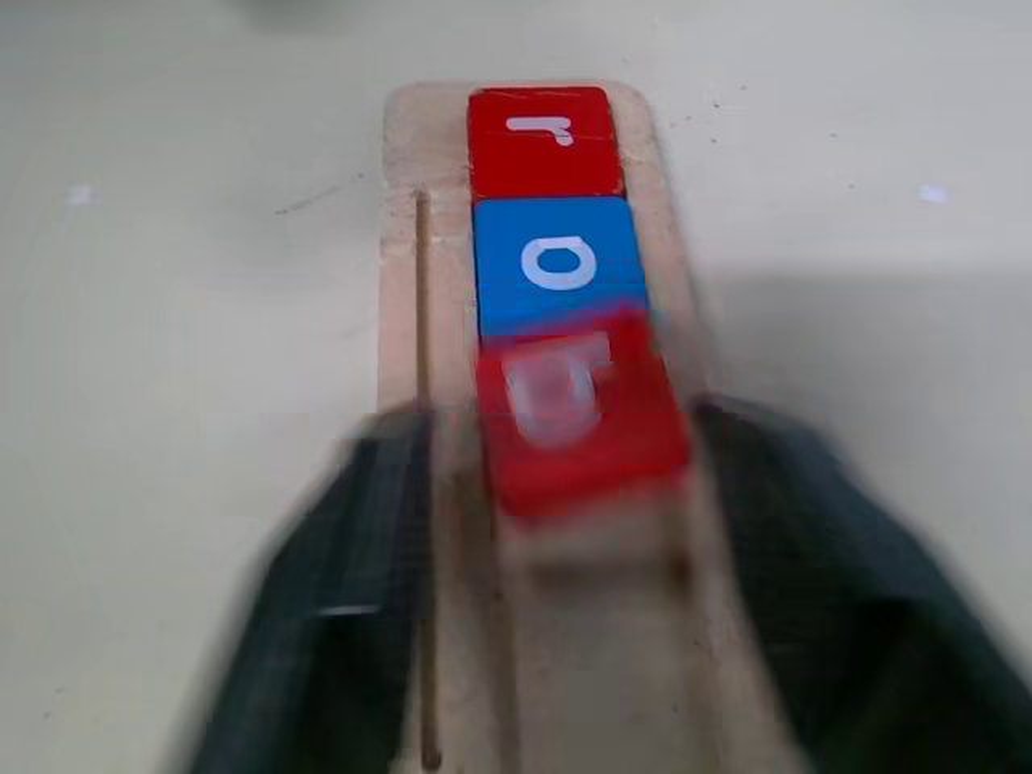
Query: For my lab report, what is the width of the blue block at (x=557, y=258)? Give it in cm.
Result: 3.1 centimeters
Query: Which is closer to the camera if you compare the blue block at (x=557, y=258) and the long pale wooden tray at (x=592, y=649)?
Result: the long pale wooden tray
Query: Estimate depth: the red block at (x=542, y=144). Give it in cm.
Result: 13.7 centimeters
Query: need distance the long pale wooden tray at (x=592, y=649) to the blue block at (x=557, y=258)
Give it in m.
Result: 0.070 meters
